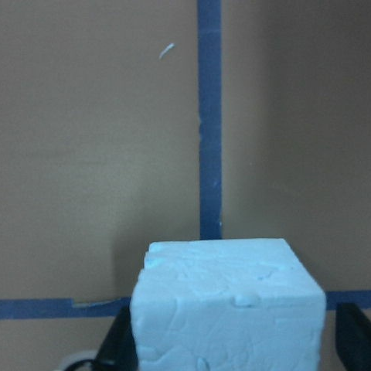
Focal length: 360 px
Hand cam up/down from the gripper axis for the block seen at (226, 305): up
